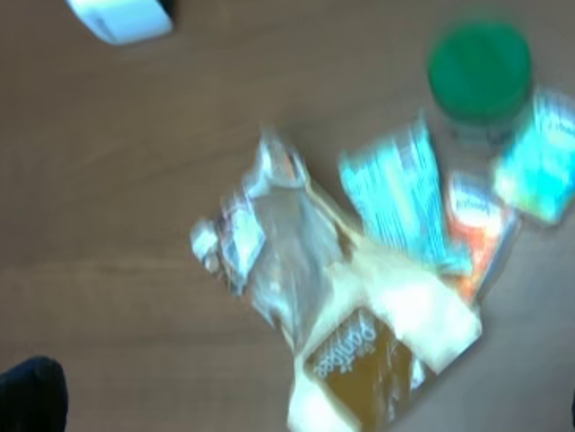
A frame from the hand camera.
The side of the gripper that the green cap is on is the right.
To line the gripper up with the snack bag at column 378, row 325, it needs to move 2.9 centimeters right.
Looking through the wrist camera, the vertical separation between the gripper's forward line and the green cap is 1.6 centimeters up.
The distance between the lens and the snack bag at column 378, row 325 is 32.8 centimeters.
